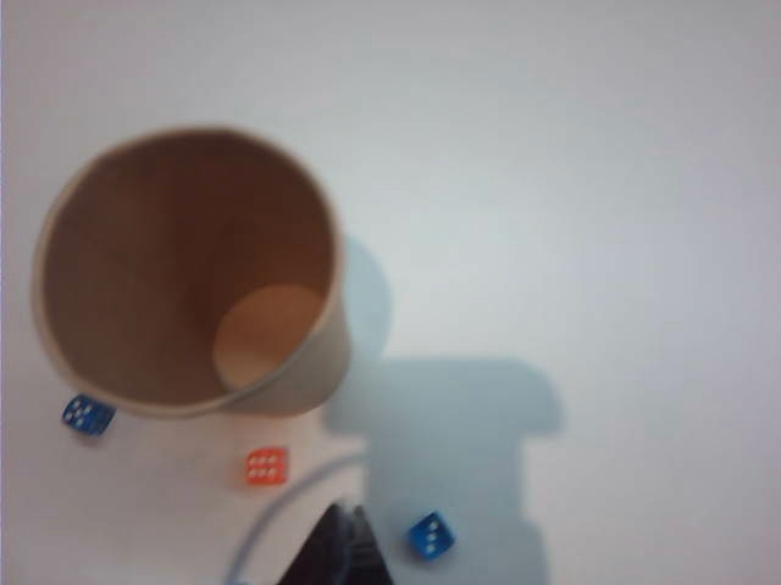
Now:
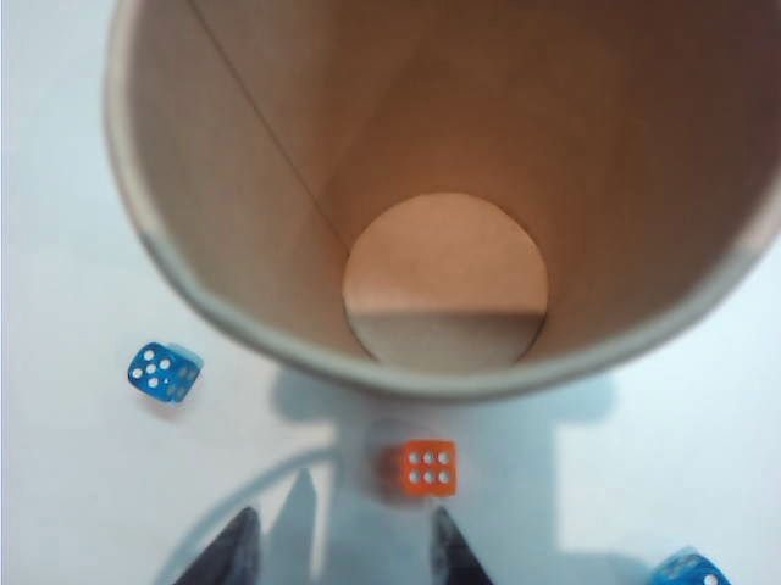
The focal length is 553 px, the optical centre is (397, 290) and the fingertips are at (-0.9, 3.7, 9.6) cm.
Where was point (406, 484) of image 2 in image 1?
[249, 481]
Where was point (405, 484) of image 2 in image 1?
[247, 479]
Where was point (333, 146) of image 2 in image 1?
[186, 274]
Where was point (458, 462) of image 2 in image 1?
[288, 463]
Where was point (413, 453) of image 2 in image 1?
[252, 459]
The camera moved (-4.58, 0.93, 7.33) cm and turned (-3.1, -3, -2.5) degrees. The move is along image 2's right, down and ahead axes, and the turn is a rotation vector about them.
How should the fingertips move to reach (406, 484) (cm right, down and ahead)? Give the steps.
In image 1: (249, 481)
Lens distortion: small
Without the rotation = (249, 481) rotated by (3.1, 3, 2.5) degrees = (275, 440)
Shift in x = 275 - 406 = -131 px
Pixels from centre = 275 - 397 = -122 px
Depth = (focal length × move right - pixels from centre × move ahead) / shift = (553 × (-4.58) - (-122) × 7.33) / (-131) = (-2532.74 - (-894.26)) / (-131) = -1638.48 / (-131) = 12.5 cm
Right of the camera = (x - centre x) × depth / focal length = (406 - 397) × 12.5 / 553 = 0.2 cm
Down from the camera = (y - centre y) × depth / focal length = (484 - 290) × 12.5 / 553 = 4.4 cm
From the fingertips = (right, down, depth) - fingertips = (0.2, 4.4, 12.5) - (-0.9, 3.7, 9.6) = (1.1, 0.7, 2.9) cm
Would closing now pinch that exact spot? no
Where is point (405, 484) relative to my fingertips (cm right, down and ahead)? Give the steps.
In image 1: (247, 479)
Lens distortion: small
Without the rotation = (247, 479) rotated by (3.1, 3, 2.5) degrees = (273, 438)
Shift in x = 273 - 405 = -132 px
Pixels from centre = 273 - 397 = -124 px
Depth = (focal length × move right - pixels from centre × move ahead) / shift = (553 × (-4.58) - (-124) × 7.33) / (-132) = (-2532.74 - (-908.92)) / (-132) = -1623.82 / (-132) = 12.3 cm
Right of the camera = (x - centre x) × depth / focal length = (405 - 397) × 12.3 / 553 = 0.2 cm
Down from the camera = (y - centre y) × depth / focal length = (484 - 290) × 12.3 / 553 = 4.3 cm
From the fingertips = (right, down, depth) - fingertips = (0.2, 4.3, 12.3) - (-0.9, 3.7, 9.6) = (1.1, 0.6, 2.7) cm
Would closing now pinch that exact spot? no
